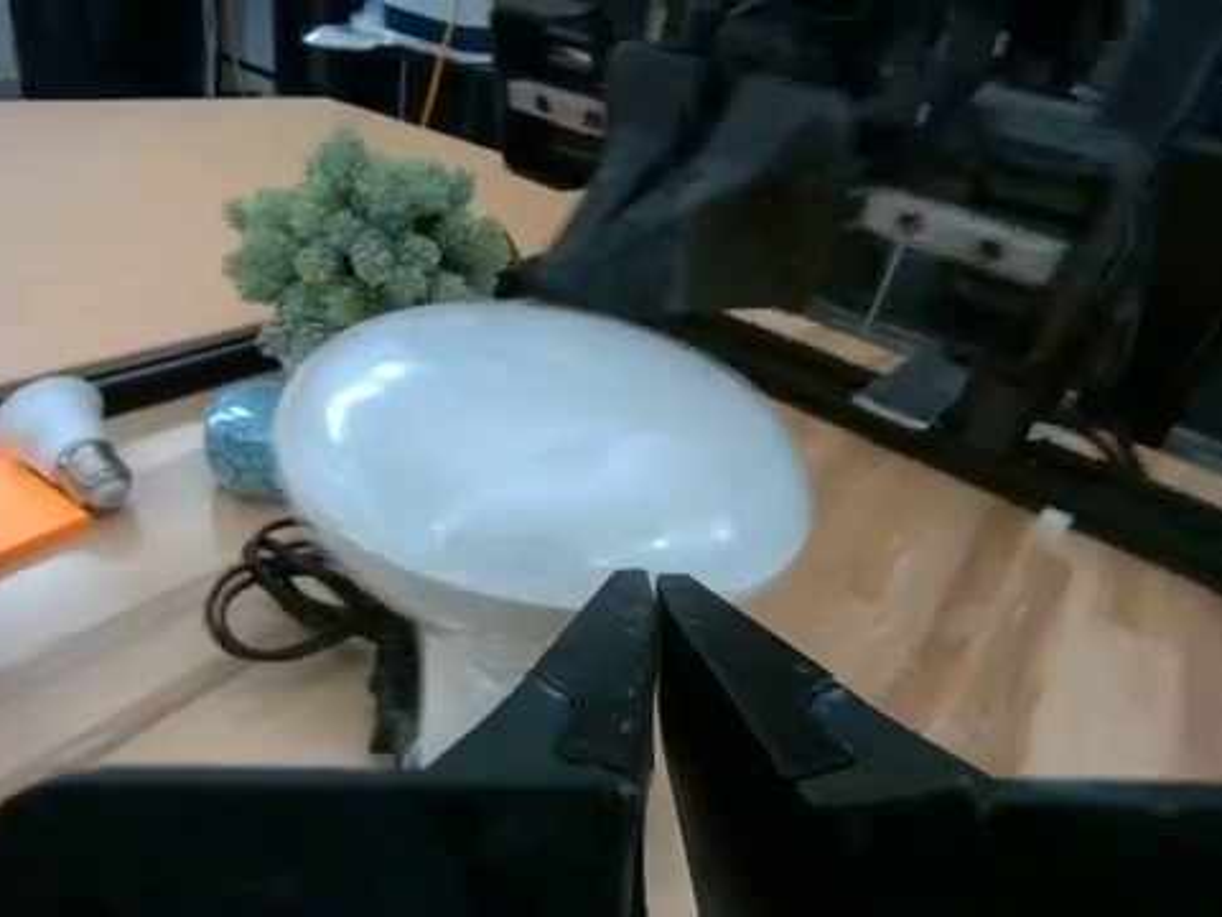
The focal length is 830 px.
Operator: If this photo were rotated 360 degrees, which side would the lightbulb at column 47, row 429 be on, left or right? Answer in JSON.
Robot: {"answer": "left"}
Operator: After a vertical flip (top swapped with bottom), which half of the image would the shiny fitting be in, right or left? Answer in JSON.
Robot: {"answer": "left"}
